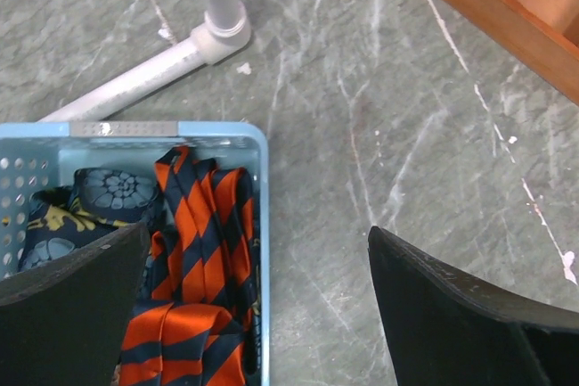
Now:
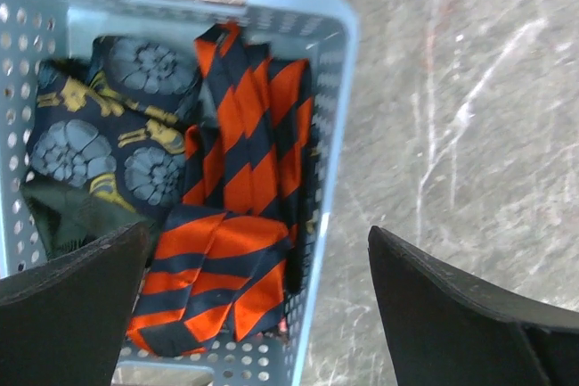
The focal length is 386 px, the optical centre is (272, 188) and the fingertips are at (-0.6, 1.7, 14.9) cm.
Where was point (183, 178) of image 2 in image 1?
[151, 276]
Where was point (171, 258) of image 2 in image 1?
[134, 348]
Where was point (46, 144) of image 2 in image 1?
[32, 259]
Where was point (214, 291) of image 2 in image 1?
[181, 378]
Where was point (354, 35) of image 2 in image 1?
[265, 148]
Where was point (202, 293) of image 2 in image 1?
[171, 382]
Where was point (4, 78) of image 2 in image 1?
[3, 211]
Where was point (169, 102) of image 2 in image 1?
[133, 214]
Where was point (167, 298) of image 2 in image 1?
out of view
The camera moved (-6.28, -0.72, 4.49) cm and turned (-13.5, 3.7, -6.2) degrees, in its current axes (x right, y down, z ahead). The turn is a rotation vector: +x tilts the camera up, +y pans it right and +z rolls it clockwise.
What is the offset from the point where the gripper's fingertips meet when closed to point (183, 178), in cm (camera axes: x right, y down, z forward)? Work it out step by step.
Same point in image 1: (151, 276)
Lens distortion: small
Corrected for the turn = (151, 276) rotated by (13.5, -3.7, 6.2) degrees = (122, 170)
Disparity in x = 122 - 183 = -61 px
Pixels from centre = 122 - 272 = -150 px
Depth = (focal length * move right - pixels from centre * move ahead) / disparity = (386 * (-6.28) - (-150) * 4.49) / (-61) = (-2424.08 - (-673.5)) / (-61) = -1750.58 / (-61) = 28.7 cm
Right of the camera = (x - centre x) * depth / focal length = (183 - 272) * 28.7 / 386 = -6.6 cm
Down from the camera = (y - centre y) * depth / focal length = (178 - 188) * 28.7 / 386 = -0.7 cm
Offset = (right, down, depth) - fingertips = (-6.6, -0.7, 28.7) - (-0.6, 1.7, 14.9) = (-6.0, -2.4, 13.8) cm
Between the fingers? no
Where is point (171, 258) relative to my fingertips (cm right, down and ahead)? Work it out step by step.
Same point in image 1: (134, 348)
Lens distortion: small
Corrected for the turn = (134, 348) rotated by (13.5, -3.7, 6.2) degrees = (103, 236)
Disparity in x = 103 - 171 = -68 px
Pixels from centre = 103 - 272 = -169 px
Depth = (focal length * move right - pixels from centre * move ahead) / disparity = (386 * (-6.28) - (-169) * 4.49) / (-68) = (-2424.08 - (-758.81)) / (-68) = -1665.27 / (-68) = 24.5 cm
Right of the camera = (x - centre x) * depth / focal length = (171 - 272) * 24.5 / 386 = -6.4 cm
Down from the camera = (y - centre y) * depth / focal length = (258 - 188) * 24.5 / 386 = 4.4 cm
Offset = (right, down, depth) - fingertips = (-6.4, 4.4, 24.5) - (-0.6, 1.7, 14.9) = (-5.8, 2.7, 9.6) cm
Between the fingers? no
